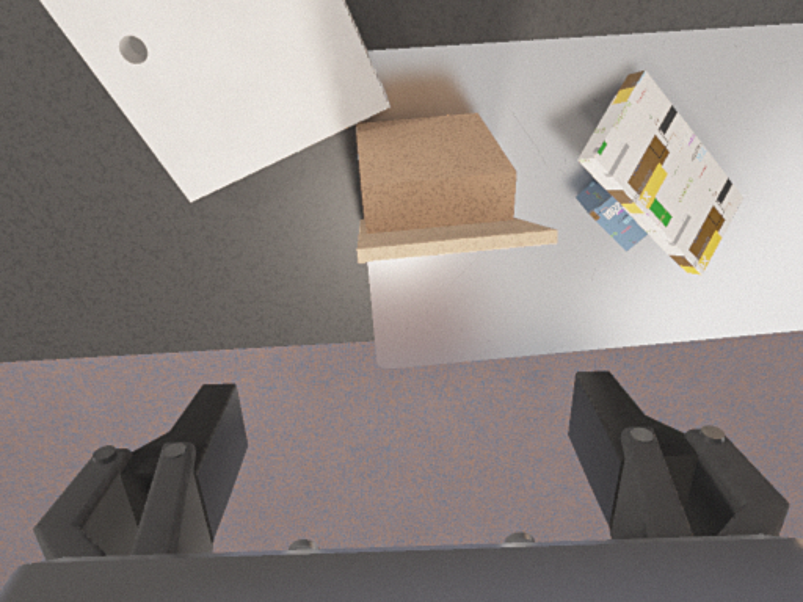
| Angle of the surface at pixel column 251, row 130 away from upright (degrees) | 90 |
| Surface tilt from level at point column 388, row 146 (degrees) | 90 |
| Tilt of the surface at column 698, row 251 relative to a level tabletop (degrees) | 32 |
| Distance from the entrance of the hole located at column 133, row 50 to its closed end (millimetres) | 24 |
